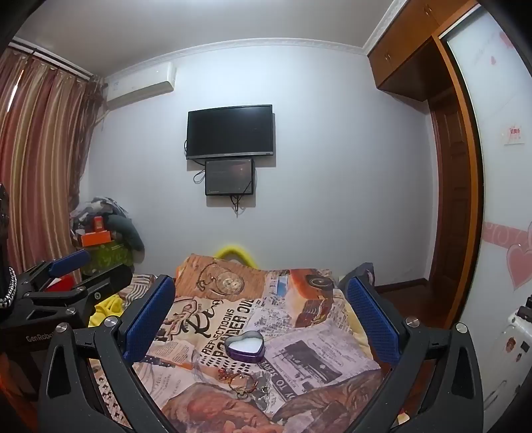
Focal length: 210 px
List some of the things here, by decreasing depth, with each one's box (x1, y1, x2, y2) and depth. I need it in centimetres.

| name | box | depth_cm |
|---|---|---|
| small black monitor | [205, 158, 254, 196] | 159.4 |
| black flat-screen television | [186, 105, 273, 159] | 154.7 |
| white air conditioner | [107, 62, 176, 110] | 144.7 |
| orange box | [93, 216, 105, 232] | 130.8 |
| orange box | [81, 230, 112, 247] | 124.4 |
| yellow cloth | [335, 289, 373, 360] | 55.8 |
| purple heart-shaped box | [224, 331, 265, 363] | 39.8 |

